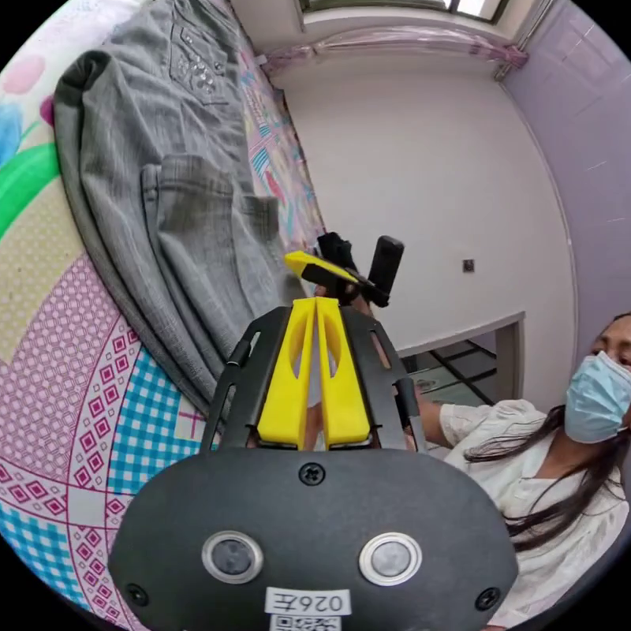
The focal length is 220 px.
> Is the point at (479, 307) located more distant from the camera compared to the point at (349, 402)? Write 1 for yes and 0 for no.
1
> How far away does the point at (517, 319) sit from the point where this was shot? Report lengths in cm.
136 cm
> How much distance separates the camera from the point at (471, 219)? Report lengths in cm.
124 cm
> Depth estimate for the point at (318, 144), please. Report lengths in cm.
126 cm
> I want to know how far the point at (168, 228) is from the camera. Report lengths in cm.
13 cm
